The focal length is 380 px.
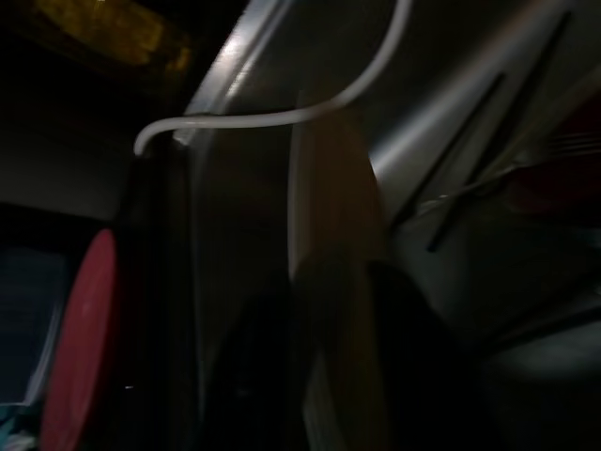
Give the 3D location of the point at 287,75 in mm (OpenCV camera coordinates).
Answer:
(-9, -124, 328)

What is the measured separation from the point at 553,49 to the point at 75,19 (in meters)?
0.393

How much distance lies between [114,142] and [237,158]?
5.51 inches

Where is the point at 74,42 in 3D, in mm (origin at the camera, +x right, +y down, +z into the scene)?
(-202, -158, 341)

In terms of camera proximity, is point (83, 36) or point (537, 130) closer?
point (537, 130)

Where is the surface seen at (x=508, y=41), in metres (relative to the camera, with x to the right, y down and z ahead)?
(0.175, -0.147, 0.314)

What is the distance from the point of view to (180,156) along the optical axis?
0.364 m

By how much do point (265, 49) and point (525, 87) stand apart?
21.4 centimetres

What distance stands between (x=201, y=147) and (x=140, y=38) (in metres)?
0.112

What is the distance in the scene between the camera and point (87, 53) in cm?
35.0

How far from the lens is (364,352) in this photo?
0.084m

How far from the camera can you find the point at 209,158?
1.137ft

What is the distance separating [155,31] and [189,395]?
0.303m

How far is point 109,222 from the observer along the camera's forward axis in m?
0.408

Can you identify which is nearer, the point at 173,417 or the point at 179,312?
the point at 173,417

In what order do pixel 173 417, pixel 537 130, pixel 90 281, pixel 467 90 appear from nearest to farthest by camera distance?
1. pixel 173 417
2. pixel 537 130
3. pixel 467 90
4. pixel 90 281

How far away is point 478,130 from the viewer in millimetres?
328

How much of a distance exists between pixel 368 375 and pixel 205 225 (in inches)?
10.65

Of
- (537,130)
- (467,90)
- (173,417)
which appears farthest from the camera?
(467,90)

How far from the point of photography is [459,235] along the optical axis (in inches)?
12.67

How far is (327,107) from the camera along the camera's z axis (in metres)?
0.148

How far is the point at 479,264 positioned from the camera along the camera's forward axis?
0.302 m

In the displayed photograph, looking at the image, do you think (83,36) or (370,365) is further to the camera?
(83,36)
